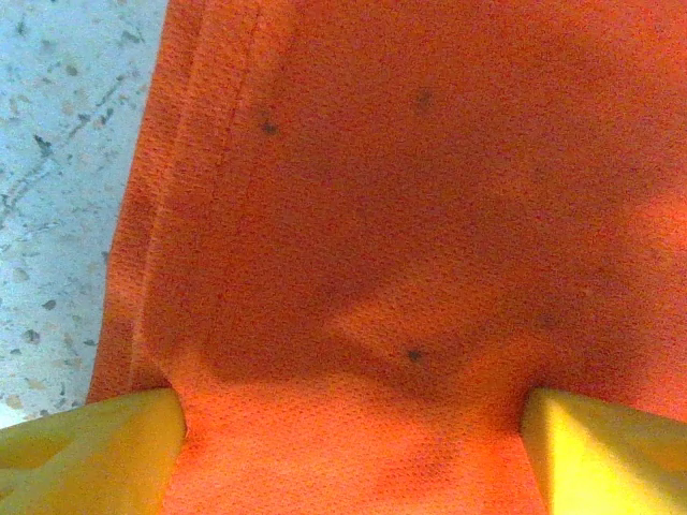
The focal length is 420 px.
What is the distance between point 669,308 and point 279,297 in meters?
0.080

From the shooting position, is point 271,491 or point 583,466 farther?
point 271,491

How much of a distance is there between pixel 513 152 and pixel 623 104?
0.021 meters

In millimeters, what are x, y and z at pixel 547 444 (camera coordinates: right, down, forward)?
(41, 38, 83)

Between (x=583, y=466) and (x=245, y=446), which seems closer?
(x=583, y=466)

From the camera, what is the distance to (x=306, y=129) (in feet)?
0.248

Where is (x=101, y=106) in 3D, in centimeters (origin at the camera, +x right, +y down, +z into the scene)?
(-4.4, -2.7, 7.4)

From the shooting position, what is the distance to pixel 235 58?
0.071 metres

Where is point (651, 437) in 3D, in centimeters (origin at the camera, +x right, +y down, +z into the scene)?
(5.1, 3.0, 6.9)

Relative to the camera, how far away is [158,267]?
0.080 meters

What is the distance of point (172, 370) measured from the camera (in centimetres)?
8.5

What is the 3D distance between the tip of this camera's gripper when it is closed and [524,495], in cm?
4.8

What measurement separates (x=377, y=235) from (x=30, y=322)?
0.075m

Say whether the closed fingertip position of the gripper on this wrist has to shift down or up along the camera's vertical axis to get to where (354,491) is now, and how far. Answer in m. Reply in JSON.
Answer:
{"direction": "down", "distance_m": 0.021}

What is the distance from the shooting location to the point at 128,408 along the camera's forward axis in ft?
0.260

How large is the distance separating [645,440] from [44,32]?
0.402 feet

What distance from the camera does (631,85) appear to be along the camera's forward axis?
0.074 meters

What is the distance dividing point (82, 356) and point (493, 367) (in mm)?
88

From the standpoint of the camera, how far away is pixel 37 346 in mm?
89

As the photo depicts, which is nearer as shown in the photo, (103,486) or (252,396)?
(103,486)

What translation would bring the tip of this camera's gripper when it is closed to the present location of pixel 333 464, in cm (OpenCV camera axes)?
(-0.4, 1.3, 0.2)

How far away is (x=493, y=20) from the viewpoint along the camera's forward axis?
0.231 feet

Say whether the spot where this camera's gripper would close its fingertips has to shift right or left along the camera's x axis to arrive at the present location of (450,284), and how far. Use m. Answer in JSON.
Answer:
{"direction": "right", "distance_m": 0.020}

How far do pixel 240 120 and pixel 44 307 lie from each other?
0.189 ft

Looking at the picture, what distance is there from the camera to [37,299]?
86 millimetres
